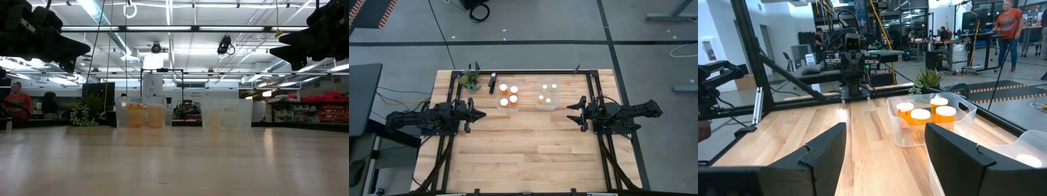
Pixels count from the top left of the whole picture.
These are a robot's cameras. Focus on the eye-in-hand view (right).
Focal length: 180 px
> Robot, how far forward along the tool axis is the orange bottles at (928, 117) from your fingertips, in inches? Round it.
10 inches
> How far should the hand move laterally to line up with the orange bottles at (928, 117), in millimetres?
Right 114 millimetres
